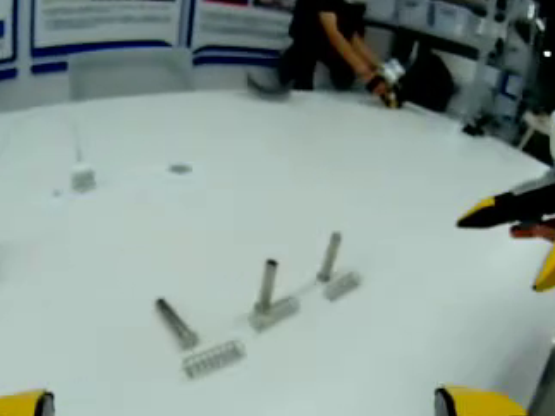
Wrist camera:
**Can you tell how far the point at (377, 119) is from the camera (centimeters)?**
Estimated at 123.0 centimeters.

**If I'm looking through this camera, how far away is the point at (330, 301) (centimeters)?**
37.0 centimeters or so.

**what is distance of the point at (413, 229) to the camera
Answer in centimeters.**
About 54.7 centimeters.

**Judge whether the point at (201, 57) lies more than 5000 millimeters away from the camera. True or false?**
false

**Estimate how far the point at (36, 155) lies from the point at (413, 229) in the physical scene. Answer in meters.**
Just about 0.672 meters.

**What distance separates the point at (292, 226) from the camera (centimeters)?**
Roughly 49.2 centimeters.

